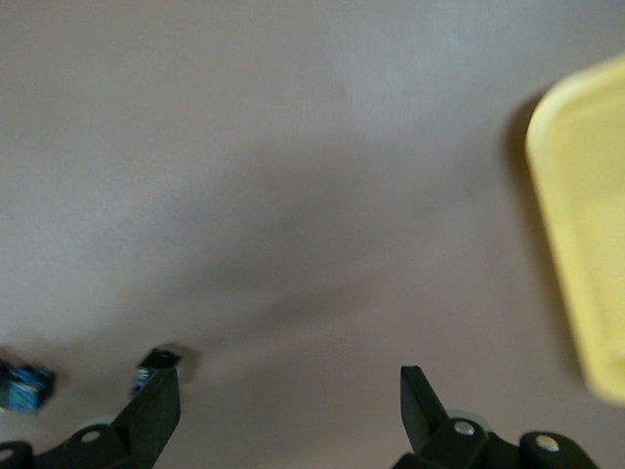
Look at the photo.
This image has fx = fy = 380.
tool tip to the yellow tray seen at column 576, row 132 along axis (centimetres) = 13
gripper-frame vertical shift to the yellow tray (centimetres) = up: 12
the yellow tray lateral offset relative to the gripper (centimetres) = right: 21
